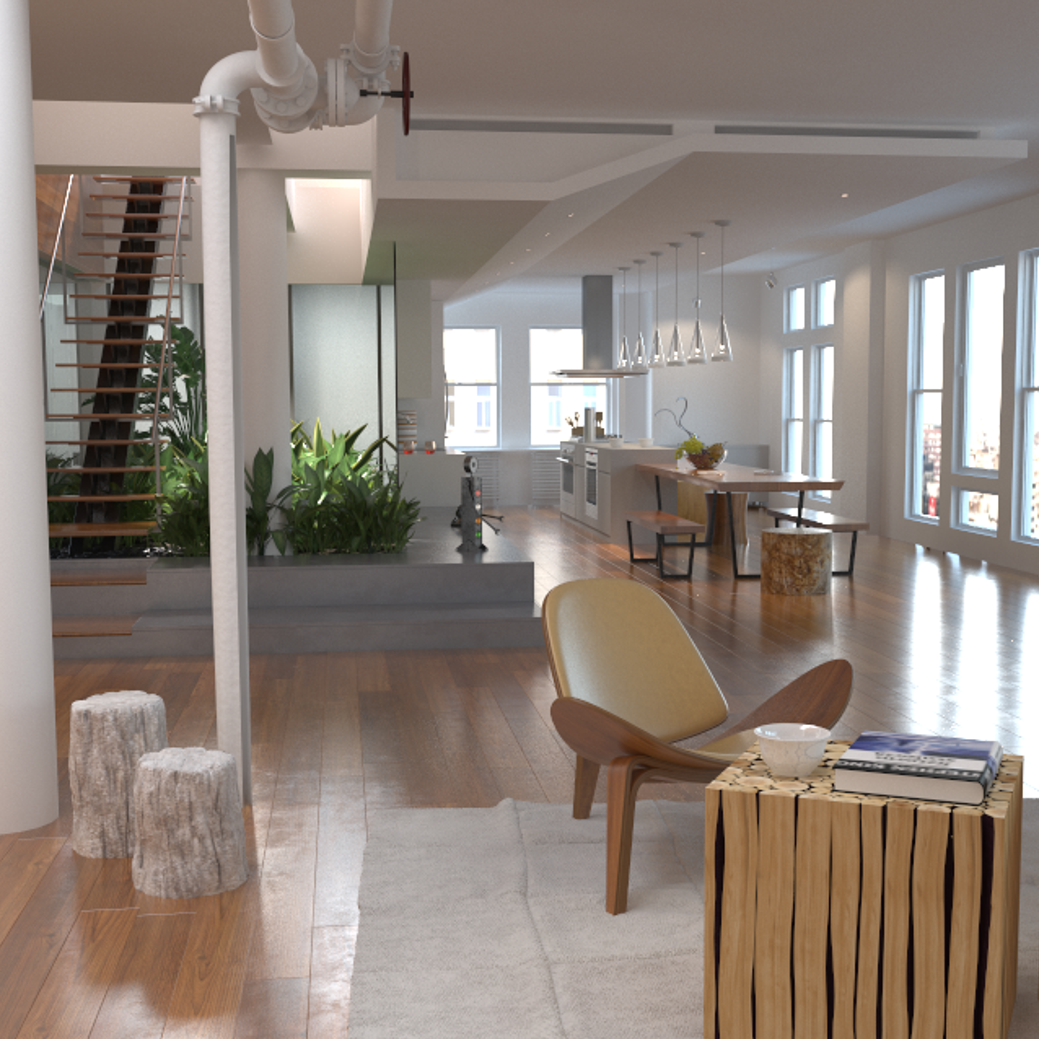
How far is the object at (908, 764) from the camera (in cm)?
283.6
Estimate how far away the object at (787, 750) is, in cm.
288.6
